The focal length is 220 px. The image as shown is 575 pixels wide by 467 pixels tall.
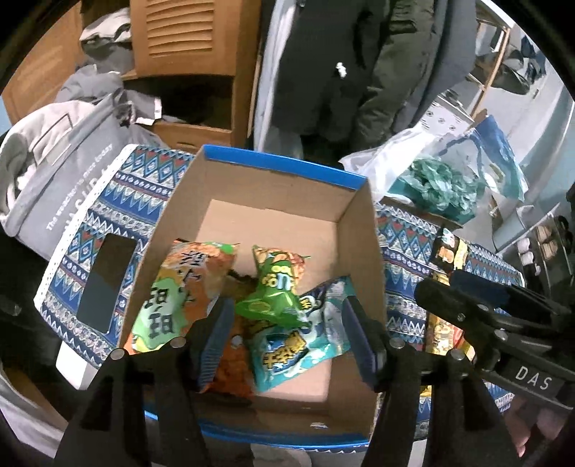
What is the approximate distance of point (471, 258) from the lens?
0.38m

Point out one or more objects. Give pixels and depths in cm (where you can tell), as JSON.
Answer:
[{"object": "gray bag", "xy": [54, 172]}, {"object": "big cardboard box", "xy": [272, 194], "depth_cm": 32.1}, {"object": "green snack bag", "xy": [276, 287], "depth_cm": 22.4}, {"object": "light blue snack bag", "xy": [298, 341], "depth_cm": 23.6}]

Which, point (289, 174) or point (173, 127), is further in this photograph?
point (173, 127)

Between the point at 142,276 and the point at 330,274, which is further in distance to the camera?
the point at 330,274

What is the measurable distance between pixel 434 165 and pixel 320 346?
0.50 metres

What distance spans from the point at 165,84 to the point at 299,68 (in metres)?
0.63

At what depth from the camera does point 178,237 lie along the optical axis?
246mm

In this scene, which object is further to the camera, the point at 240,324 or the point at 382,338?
the point at 240,324

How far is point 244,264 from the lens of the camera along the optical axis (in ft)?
1.00

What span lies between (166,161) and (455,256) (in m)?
0.59

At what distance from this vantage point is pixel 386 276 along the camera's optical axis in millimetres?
310

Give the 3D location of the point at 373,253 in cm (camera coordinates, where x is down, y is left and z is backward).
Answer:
(1.3, -9.4, -22.6)

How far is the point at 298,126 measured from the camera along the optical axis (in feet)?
1.59

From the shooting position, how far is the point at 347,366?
0.703ft

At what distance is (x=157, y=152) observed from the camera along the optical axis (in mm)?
358

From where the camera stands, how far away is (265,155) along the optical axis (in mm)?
262

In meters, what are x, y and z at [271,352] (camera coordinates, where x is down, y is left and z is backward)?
(0.124, 0.017, -0.226)

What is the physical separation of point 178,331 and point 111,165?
1.378 feet
